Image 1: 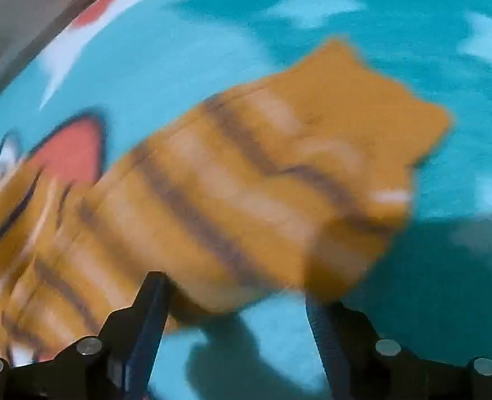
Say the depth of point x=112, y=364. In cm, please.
7.3 cm
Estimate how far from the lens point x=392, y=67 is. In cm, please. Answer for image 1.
14.9 cm
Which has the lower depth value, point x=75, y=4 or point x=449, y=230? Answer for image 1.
Point x=449, y=230
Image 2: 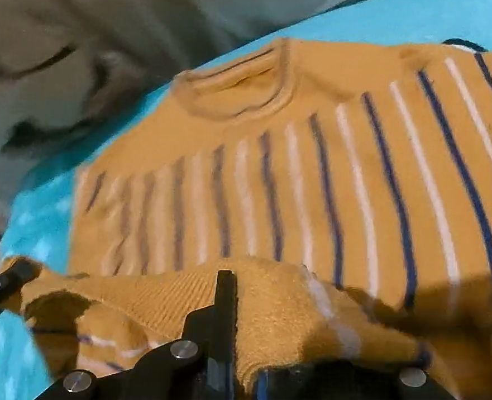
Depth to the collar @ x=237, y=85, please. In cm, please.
31.8 cm
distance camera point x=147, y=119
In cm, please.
37.1 cm
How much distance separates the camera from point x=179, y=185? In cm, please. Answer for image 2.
27.3 cm
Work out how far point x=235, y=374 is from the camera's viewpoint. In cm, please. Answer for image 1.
13.7 cm
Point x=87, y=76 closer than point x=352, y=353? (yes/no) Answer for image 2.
No
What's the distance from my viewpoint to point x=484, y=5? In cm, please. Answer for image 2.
19.4 cm
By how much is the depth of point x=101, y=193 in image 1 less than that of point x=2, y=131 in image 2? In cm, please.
22.2 cm
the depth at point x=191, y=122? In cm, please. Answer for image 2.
32.6 cm
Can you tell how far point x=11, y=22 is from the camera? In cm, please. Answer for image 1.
25.4 cm
